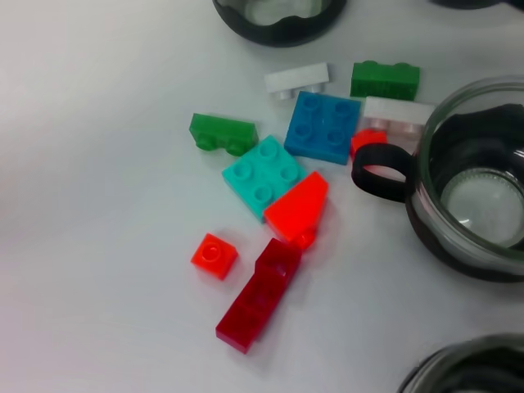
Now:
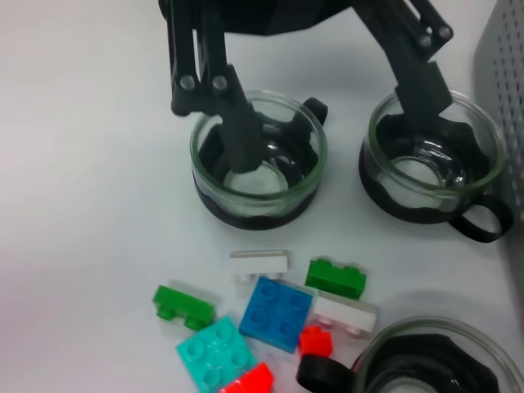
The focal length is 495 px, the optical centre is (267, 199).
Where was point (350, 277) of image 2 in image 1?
[400, 73]
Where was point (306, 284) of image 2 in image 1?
[352, 95]
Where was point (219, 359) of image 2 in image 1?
[267, 176]
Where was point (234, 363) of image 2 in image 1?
[284, 178]
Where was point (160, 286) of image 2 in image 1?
[195, 114]
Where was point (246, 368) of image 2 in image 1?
[297, 180]
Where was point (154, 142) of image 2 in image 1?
out of view
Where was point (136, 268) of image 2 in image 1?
[166, 106]
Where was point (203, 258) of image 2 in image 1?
[235, 85]
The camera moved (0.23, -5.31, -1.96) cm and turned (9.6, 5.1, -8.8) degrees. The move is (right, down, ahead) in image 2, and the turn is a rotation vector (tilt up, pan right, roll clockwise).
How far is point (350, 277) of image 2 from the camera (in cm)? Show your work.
Match in image 1: (400, 73)
Lens distortion: small
Without the rotation = (400, 73) rotated by (-9.6, -5.1, 8.8) degrees = (362, 177)
Disparity in y = 177 − 277 = -100 px
Pixels from centre = 177 − 199 = -22 px
Depth = (focal length × move down − pixels from centre × move ahead) / disparity = (495 × (-5.31) − (-22) × (-1.96)) / (-100) = (-2628.45 − 43.12) / (-100) = -2671.57 / (-100) = 26.7 cm
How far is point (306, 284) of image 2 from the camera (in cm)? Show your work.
Match in image 1: (352, 95)
Lens distortion: small
Without the rotation = (352, 95) rotated by (-9.6, -5.1, 8.8) degrees = (314, 190)
Disparity in y = 190 − 284 = -94 px
Pixels from centre = 190 − 199 = -9 px
Depth = (focal length × move down − pixels from centre × move ahead) / disparity = (495 × (-5.31) − (-9) × (-1.96)) / (-94) = (-2628.45 − 17.64) / (-94) = -2646.09 / (-94) = 28.1 cm
